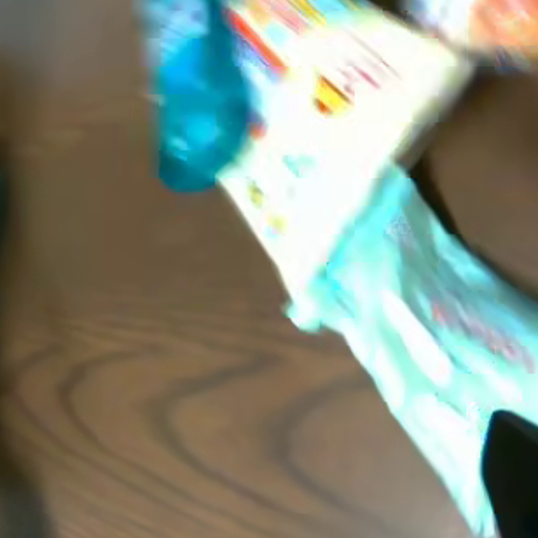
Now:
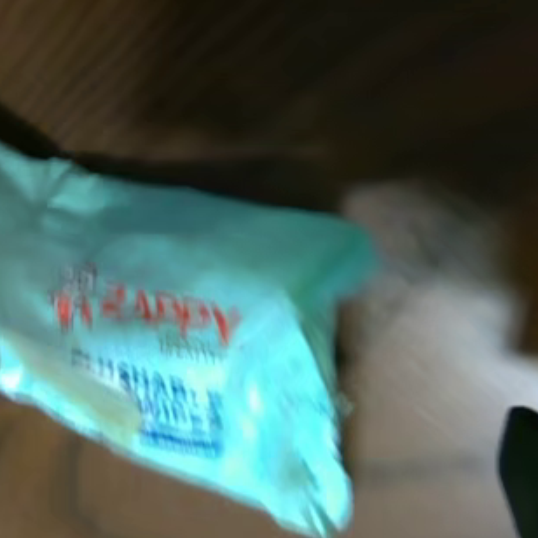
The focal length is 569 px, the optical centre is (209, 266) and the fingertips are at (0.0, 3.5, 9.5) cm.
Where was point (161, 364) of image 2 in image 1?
[480, 362]
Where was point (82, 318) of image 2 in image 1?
[443, 318]
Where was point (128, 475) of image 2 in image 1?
[373, 430]
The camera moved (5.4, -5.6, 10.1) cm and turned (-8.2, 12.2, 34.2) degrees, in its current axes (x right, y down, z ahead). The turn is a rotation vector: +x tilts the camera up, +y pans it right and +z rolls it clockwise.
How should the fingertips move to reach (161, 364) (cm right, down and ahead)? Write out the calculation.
In image 1: (480, 362)
Lens distortion: small
With the camera's turn undone = (480, 362) rotated by (8.2, -12.2, -34.2) degrees = (334, 157)
Shift in y = 157 - 364 = -207 px
Pixels from centre = 157 - 266 = -109 px
Depth = (focal length * move down - pixels from centre * move ahead) / shift = (569 * (-5.6) - (-109) * 10.1) / (-207) = (-3186.4 - (-1100.9)) / (-207) = -2085.5 / (-207) = 10.1 cm
Right of the camera = (x - centre x) * depth / focal length = (161 - 209) * 10.1 / 569 = -0.9 cm
Down from the camera = (y - centre y) * depth / focal length = (364 - 266) * 10.1 / 569 = 1.7 cm
Offset = (right, down, depth) - fingertips = (-0.9, 1.7, 10.1) - (0.0, 3.5, 9.5) = (-0.9, -1.8, 0.6) cm
Between the fingers? maybe
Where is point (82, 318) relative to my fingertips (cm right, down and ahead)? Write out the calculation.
In image 1: (443, 318)
Lens distortion: small
With the camera's turn undone = (443, 318) rotated by (8.2, -12.2, -34.2) degrees = (286, 140)
Shift in x = 286 - 82 = 204 px
Pixels from centre = 286 - 209 = 77 px
Depth = (focal length * move right - pixels from centre * move ahead) / shift = (569 * 5.4 - 77 * 10.1) / 204 = (3072.6 - 777.7) / 204 = 2294.9 / 204 = 11.2 cm
Right of the camera = (x - centre x) * depth / focal length = (82 - 209) * 11.2 / 569 = -2.5 cm
Down from the camera = (y - centre y) * depth / focal length = (318 - 266) * 11.2 / 569 = 1.0 cm
Offset = (right, down, depth) - fingertips = (-2.5, 1.0, 11.2) - (0.0, 3.5, 9.5) = (-2.5, -2.5, 1.7) cm
Between the fingers? no
